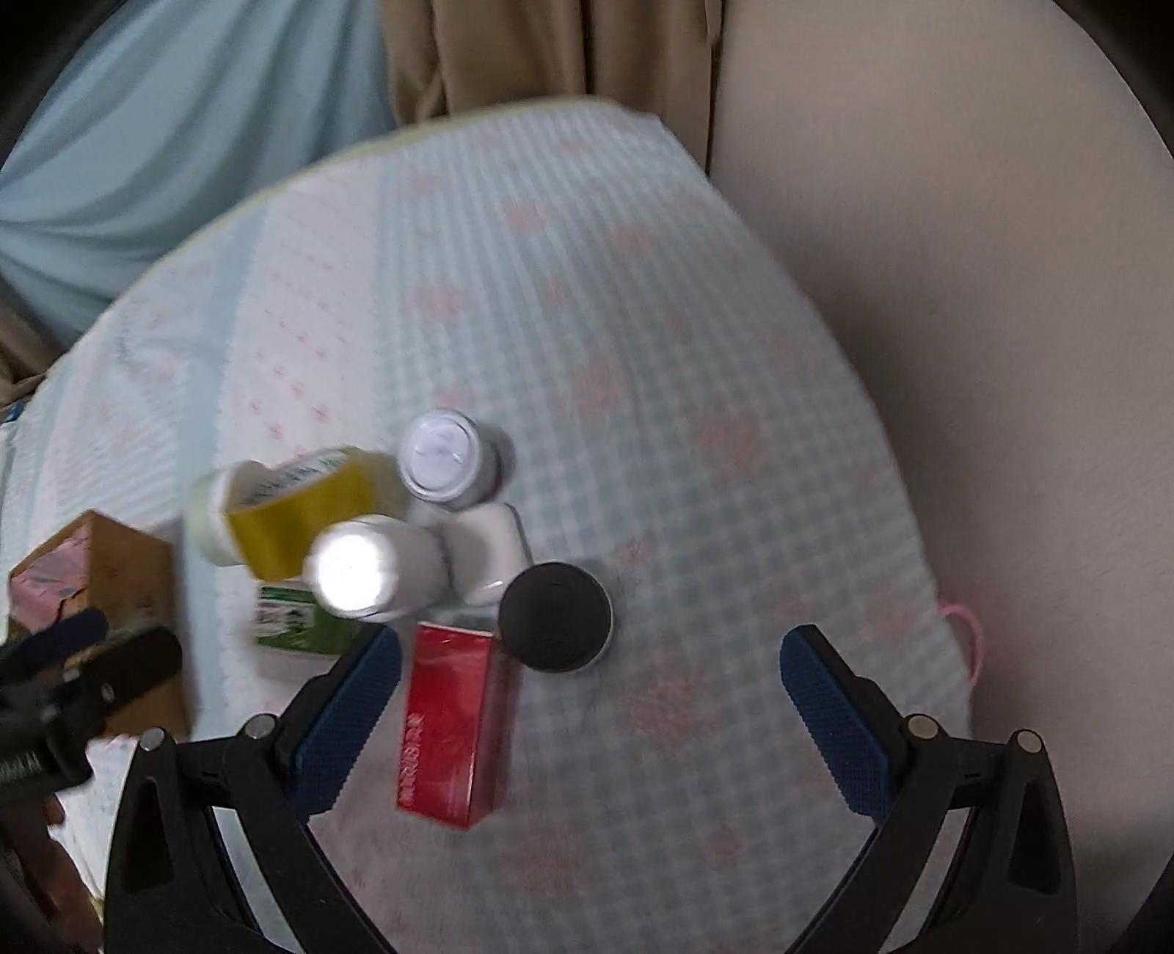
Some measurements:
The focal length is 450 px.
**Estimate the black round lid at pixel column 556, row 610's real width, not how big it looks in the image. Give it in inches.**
2.1 in

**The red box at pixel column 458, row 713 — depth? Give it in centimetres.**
18.4 cm

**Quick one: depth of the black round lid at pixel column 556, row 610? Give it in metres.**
0.210 m

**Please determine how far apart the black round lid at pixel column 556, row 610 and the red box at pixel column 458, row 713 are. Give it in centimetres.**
6.8 cm

